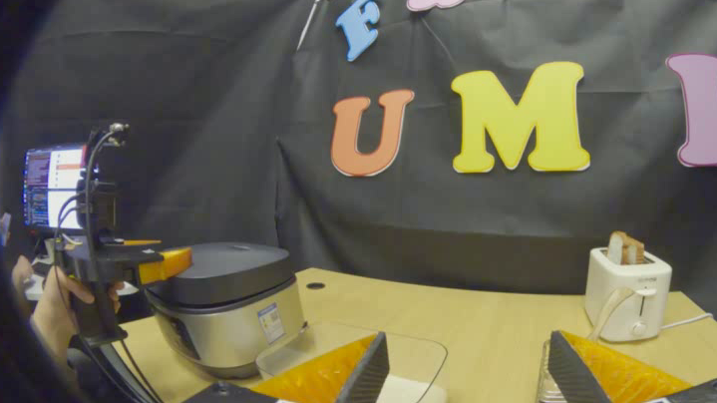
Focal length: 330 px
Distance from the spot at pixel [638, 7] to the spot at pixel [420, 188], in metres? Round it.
Roughly 0.85 m in a straight line.

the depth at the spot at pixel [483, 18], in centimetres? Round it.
The camera is 80 cm from the spot at pixel [483, 18].

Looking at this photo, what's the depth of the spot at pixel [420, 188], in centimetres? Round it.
Estimated at 90 cm.

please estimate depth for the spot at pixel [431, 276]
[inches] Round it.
35 in or so.

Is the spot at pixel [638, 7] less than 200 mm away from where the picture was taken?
no

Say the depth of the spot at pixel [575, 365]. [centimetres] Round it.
Its depth is about 8 cm.

